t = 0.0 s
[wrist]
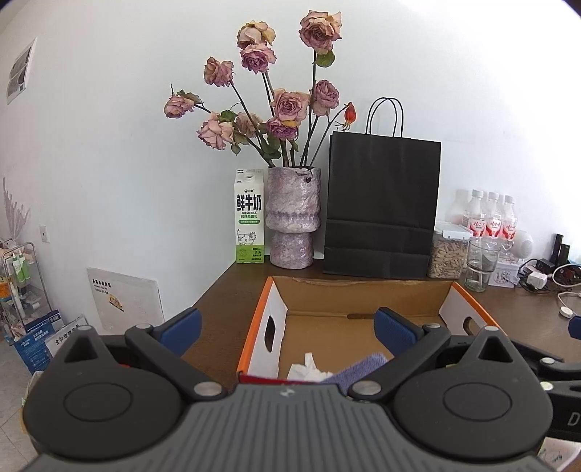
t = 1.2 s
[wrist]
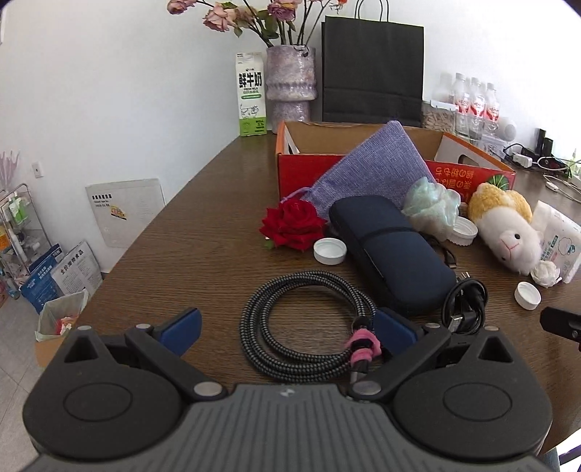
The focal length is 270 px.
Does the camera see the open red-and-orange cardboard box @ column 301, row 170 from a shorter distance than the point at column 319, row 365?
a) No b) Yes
a) No
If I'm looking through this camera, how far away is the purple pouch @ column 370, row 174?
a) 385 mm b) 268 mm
b) 268 mm
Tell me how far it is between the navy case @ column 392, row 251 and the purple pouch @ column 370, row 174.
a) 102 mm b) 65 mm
a) 102 mm
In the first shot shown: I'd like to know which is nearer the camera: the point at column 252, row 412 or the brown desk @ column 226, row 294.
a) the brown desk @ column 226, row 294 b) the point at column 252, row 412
b) the point at column 252, row 412
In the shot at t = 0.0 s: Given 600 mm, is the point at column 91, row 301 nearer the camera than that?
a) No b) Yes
a) No
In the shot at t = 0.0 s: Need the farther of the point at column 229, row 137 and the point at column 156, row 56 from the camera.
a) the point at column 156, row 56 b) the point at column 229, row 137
a) the point at column 156, row 56
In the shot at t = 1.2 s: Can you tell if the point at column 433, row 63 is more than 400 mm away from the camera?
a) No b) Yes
b) Yes
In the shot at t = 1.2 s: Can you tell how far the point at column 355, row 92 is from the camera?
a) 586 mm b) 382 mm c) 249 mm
a) 586 mm
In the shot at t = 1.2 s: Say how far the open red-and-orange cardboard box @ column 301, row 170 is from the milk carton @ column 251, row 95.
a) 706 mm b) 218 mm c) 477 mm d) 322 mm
c) 477 mm
